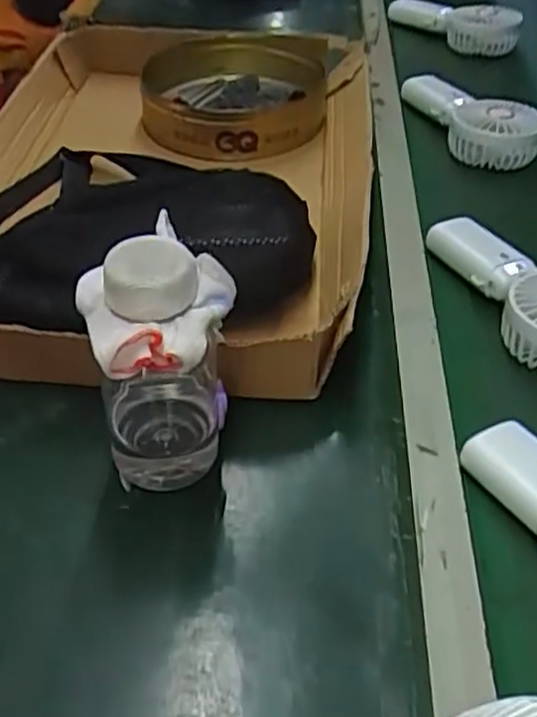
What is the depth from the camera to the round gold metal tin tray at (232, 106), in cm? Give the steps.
Opposite edges: (140, 94), (326, 94)
True size across the line of sight ≈ 20.2 cm
Apparent size = 326 - 140 = 186 px
Focal length ≈ 720 px
Depth = focal length × true size / apparent size = 720 × 20.2 / 186 = 78.2 cm
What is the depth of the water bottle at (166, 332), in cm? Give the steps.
Opposite edges: (141, 235), (199, 479)
True size across the line of sight ≈ 13.6 cm
Apparent size = √((199 - 141)² + (479 - 235)²) = 251 px
Depth = focal length × true size / apparent size = 720 × 13.6 / 251 = 39.0 cm
